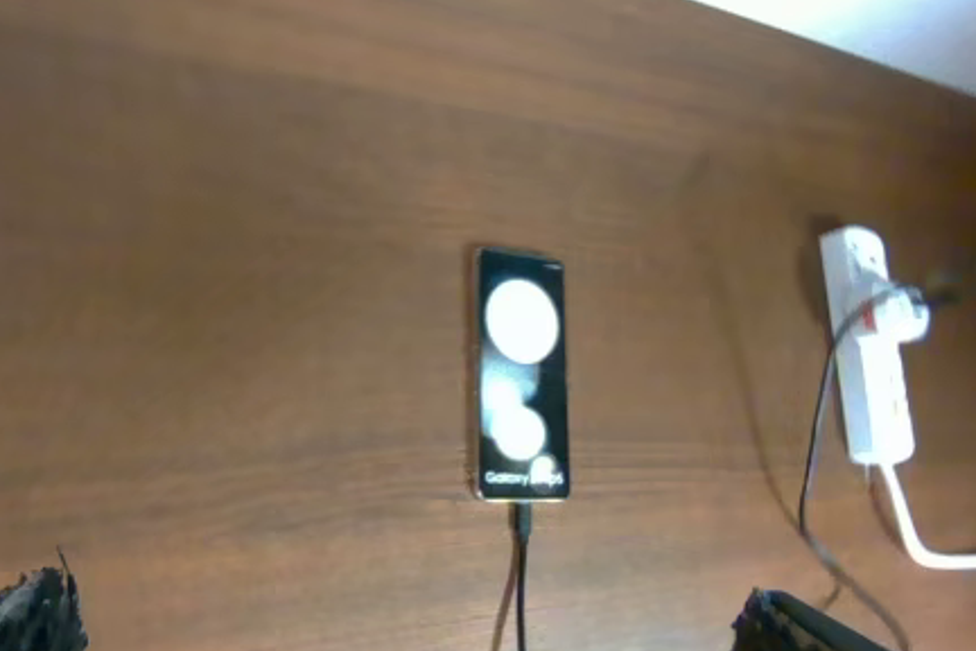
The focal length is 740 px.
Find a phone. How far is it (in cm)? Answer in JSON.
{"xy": [518, 344], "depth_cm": 48.7}
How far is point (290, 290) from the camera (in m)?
0.428
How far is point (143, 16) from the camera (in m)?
0.416
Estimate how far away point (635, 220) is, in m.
0.566
